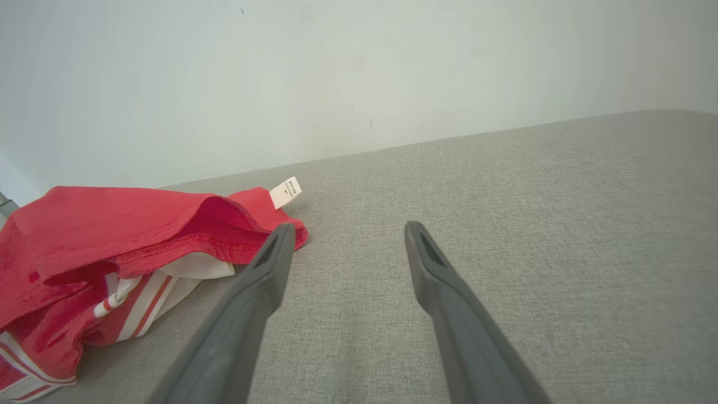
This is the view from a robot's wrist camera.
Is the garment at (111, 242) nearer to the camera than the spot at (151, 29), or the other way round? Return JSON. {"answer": "garment at (111, 242)"}
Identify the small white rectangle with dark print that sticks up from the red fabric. It is a label attached to the red garment.
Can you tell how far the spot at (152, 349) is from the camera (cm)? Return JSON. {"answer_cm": 20.0}
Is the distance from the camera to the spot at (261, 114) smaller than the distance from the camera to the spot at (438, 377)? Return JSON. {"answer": false}
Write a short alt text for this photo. A crumpled red and white garment lies on a grey surface in front of a robot gripper.
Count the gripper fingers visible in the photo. Two fingers
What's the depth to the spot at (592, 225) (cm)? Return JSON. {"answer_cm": 19.5}
